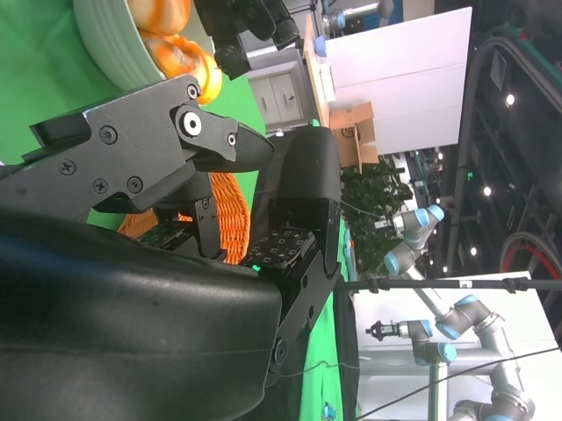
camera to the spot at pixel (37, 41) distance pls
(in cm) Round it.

32cm

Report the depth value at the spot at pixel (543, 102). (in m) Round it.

3.79m

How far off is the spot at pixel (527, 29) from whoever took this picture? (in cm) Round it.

375cm

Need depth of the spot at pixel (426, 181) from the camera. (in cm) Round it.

566cm

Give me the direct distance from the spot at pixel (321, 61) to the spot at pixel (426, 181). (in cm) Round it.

399cm

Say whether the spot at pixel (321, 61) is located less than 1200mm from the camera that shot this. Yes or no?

No

